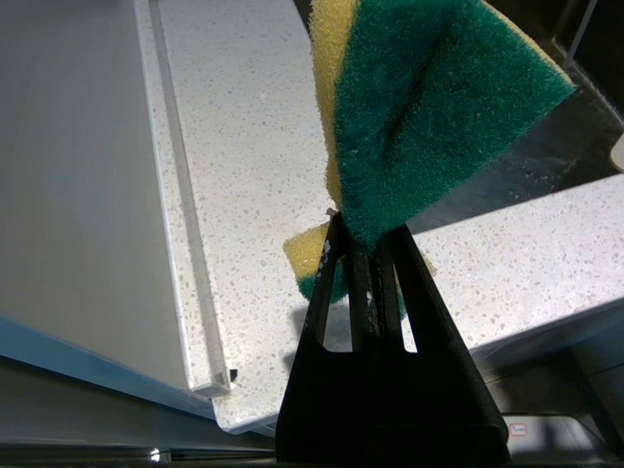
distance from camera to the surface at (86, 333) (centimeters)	18.8
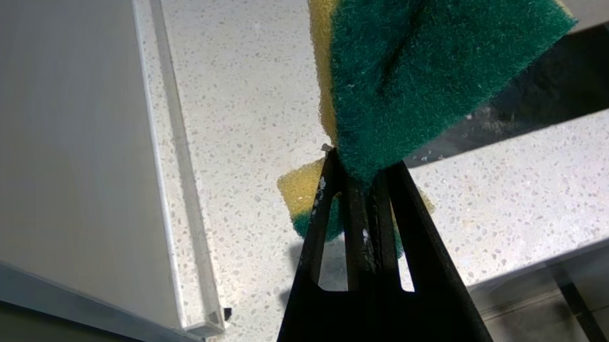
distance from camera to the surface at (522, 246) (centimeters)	31.2
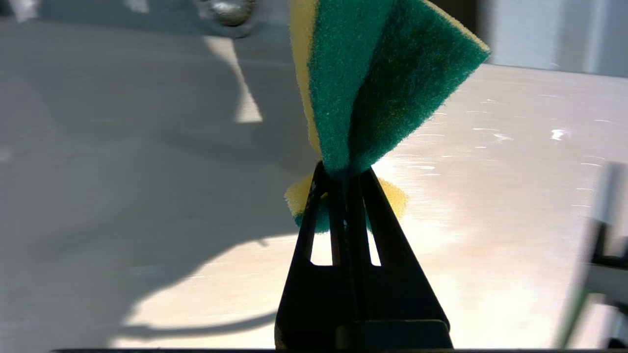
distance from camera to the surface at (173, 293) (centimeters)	27.4
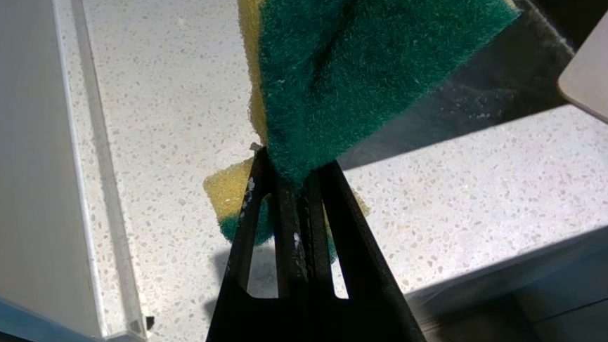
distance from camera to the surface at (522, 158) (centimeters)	37.7
